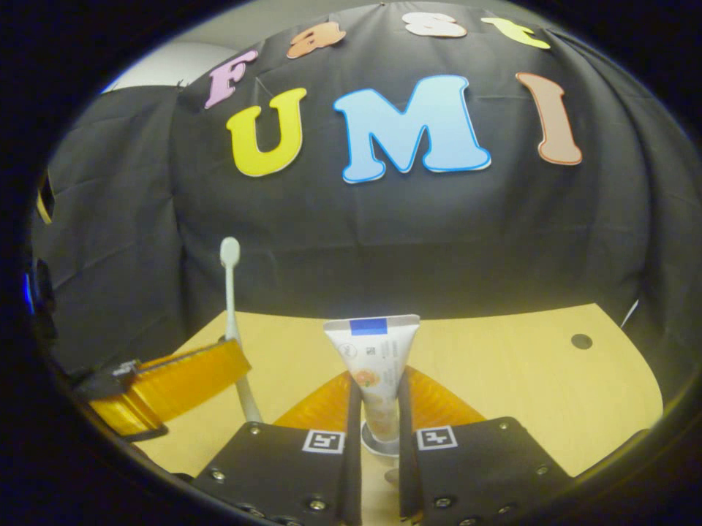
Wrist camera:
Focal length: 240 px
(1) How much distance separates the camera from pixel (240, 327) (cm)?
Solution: About 56.0 centimetres from the camera.
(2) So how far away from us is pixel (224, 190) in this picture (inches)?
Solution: 26.8 inches or so.
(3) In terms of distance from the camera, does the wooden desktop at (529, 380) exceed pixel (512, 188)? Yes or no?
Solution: no
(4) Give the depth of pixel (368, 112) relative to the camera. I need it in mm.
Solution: I'd say 485 millimetres.
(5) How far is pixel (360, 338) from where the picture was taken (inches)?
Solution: It's 4.5 inches away.
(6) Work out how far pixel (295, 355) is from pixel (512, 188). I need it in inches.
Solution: The distance is about 24.3 inches.
